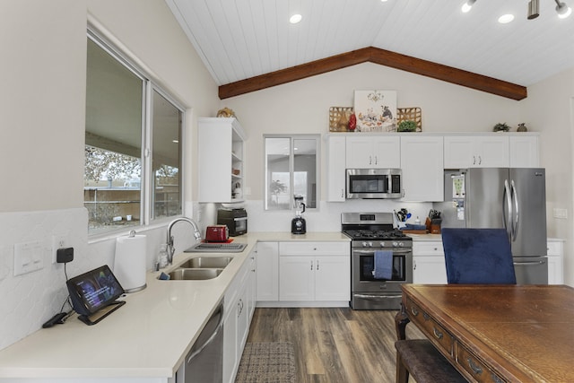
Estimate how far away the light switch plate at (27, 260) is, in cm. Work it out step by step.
Opposite edges: (28, 242), (28, 273)
Real size ≈ 11.1 cm
Size in pixels = 273 - 242 = 31 px
Focal length ≈ 290 px
Distance = focal length · real size / size in pixels = 290 · 11.1 / 31 = 103.8 cm
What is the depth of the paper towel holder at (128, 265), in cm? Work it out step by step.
Opposite edges: (130, 231), (130, 293)
Real size ≈ 33.5 cm
Size in pixels = 293 - 231 = 62 px
Distance = focal length · real size / size in pixels = 290 · 33.5 / 62 = 156.7 cm
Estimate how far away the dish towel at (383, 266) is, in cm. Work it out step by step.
Opposite edges: (383, 250), (382, 279)
Real size ≈ 34.9 cm
Size in pixels = √((383 - 382)² + (279 - 250)²) = 29 px
Distance = focal length · real size / size in pixels = 290 · 34.9 / 29 = 349.0 cm
